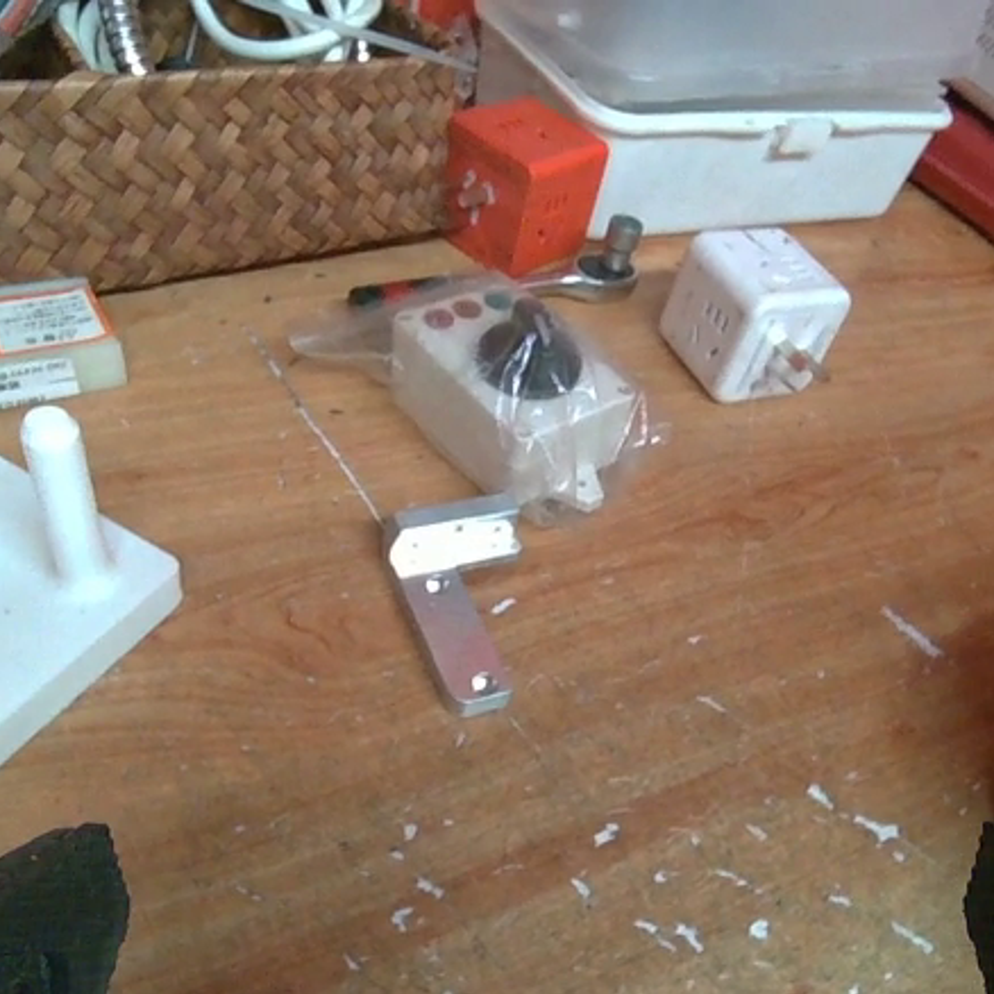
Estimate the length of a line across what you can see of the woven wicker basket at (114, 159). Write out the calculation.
Physical span ≈ 7.9 cm
Opposite edges: (123, 78), (133, 289)
Apparent span = √((133 - 123)² + (289 - 78)²) = 211 px
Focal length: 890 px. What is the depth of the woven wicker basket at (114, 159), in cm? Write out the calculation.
Depth = focal length · physical span / apparent span = 890 · 7.9 / 211 = 33.3 cm
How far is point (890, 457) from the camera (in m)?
0.409
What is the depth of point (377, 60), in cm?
35.6
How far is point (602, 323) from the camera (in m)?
0.430
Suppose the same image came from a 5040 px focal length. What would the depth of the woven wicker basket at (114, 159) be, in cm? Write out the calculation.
Depth = focal length · physical span / apparent span = 5040 · 7.9 / 211 = 188.7 cm
